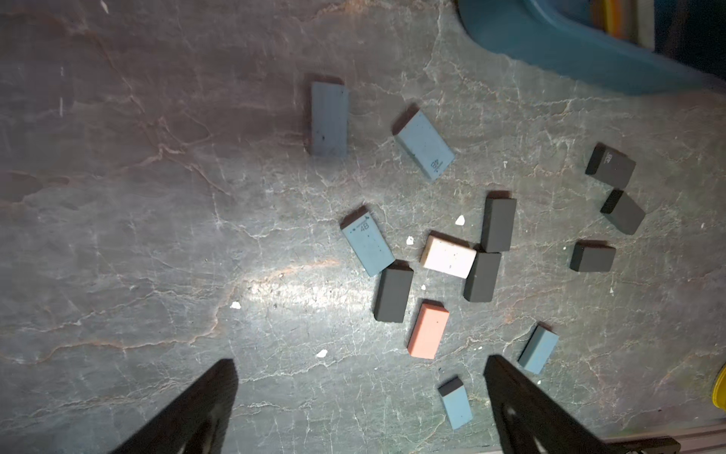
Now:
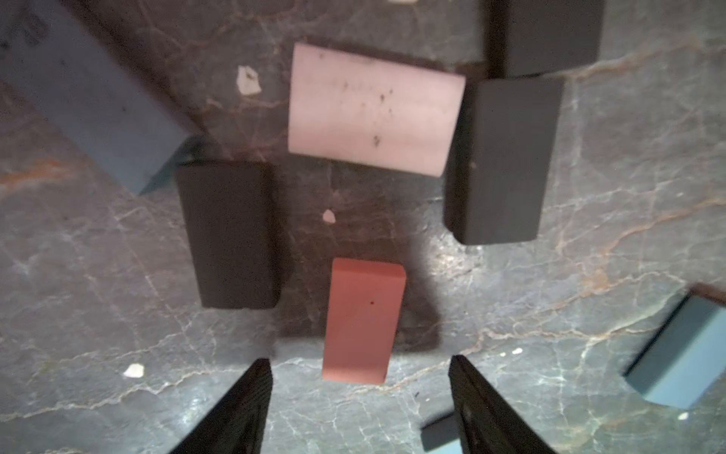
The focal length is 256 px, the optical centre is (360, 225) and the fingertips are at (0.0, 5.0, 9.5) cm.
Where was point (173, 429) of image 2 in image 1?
[325, 389]
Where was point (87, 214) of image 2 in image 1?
[336, 279]
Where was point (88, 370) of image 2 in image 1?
[300, 352]
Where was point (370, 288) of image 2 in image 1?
[437, 317]
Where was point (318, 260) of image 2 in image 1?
[415, 304]
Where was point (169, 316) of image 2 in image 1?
[350, 325]
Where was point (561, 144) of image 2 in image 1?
[499, 269]
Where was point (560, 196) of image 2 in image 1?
[498, 286]
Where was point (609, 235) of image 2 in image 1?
[512, 301]
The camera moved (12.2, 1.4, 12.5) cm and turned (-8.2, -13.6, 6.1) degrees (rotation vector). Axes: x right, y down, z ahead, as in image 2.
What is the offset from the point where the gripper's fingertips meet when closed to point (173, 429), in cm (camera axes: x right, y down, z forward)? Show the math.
In image 1: (325, 389)
Lens distortion: small
With the camera's turn undone = (325, 389) rotated by (8.2, 13.6, -6.1) degrees = (401, 341)
Disparity in x = 401 - 173 = 228 px
Pixels from centre = 401 - 360 = 41 px
Depth = (focal length × move right - pixels from centre × move ahead) / disparity = (256 × 12.2 - 41 × 12.5) / 228 = (3123.2 - 512.5) / 228 = 2610.7 / 228 = 11.5 cm
Right of the camera ≈ -8.5 cm
Down from the camera ≈ 8.7 cm
From the fingertips = (right, down, depth) - fingertips = (-8.5, 8.7, 11.5) - (0.0, 5.0, 9.5) = (-8.5, 3.7, 2.0) cm
Between the fingers? no
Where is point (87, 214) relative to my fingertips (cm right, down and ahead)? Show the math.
In image 1: (336, 279)
Lens distortion: small
With the camera's turn undone = (336, 279) rotated by (8.2, 13.6, -6.1) degrees = (401, 241)
Disparity in x = 401 - 87 = 314 px
Pixels from centre = 401 - 360 = 41 px
Depth = (focal length × move right - pixels from centre × move ahead) / disparity = (256 × 12.2 - 41 × 12.5) / 314 = (3123.2 - 512.5) / 314 = 2610.7 / 314 = 8.3 cm
Right of the camera = (x - centre x) × depth / focal length = (87 - 360) × 8.3 / 256 = -8.9 cm
Down from the camera = (y - centre y) × depth / focal length = (214 - 225) × 8.3 / 256 = -0.4 cm
From the fingertips = (right, down, depth) - fingertips = (-8.9, -0.4, 8.3) - (0.0, 5.0, 9.5) = (-8.9, -5.4, -1.2) cm
Between the fingers? no
